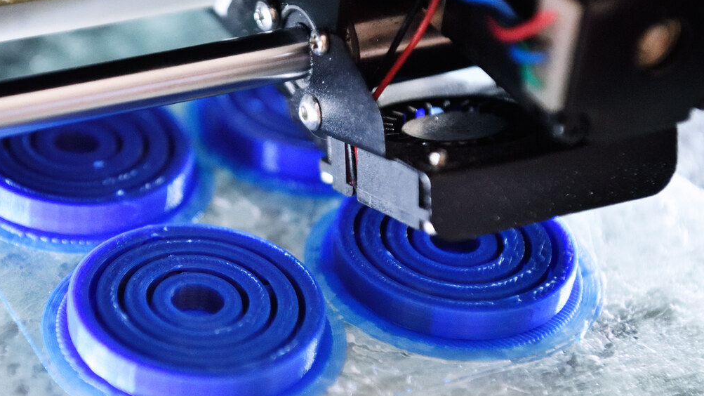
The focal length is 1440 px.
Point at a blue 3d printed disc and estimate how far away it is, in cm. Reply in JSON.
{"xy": [456, 284], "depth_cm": 22.7}
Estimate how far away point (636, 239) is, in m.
0.251
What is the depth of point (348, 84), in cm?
20.9
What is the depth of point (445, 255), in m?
0.233
